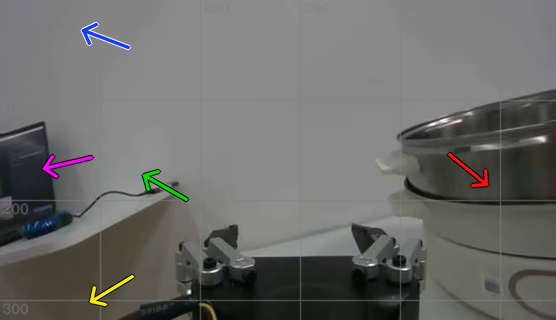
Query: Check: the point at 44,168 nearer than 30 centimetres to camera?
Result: No
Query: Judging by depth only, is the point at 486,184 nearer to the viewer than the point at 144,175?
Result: Yes
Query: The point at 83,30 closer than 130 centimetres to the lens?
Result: Yes
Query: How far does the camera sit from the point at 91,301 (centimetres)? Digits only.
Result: 84.9
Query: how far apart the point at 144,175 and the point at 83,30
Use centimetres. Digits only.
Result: 40.8
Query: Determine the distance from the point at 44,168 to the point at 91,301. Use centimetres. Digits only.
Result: 41.8
